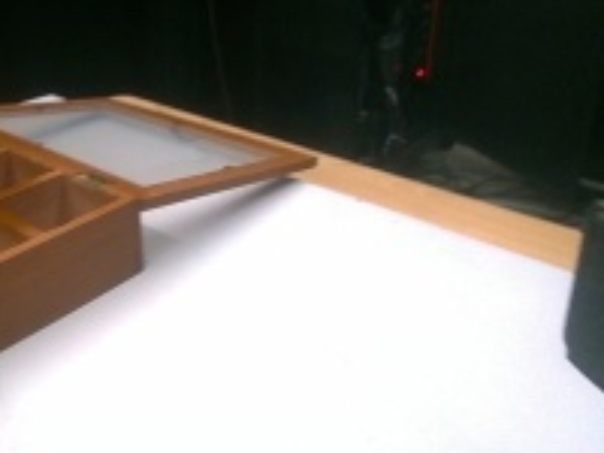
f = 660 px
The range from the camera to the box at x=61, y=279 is 0.343 m.
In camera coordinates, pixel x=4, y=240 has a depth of 0.344 m.
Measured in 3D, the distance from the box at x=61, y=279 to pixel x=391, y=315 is 0.182 m.
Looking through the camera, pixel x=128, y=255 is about 0.383 m away.
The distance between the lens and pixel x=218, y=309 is 0.370 m.
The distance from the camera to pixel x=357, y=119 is 1.927 m.
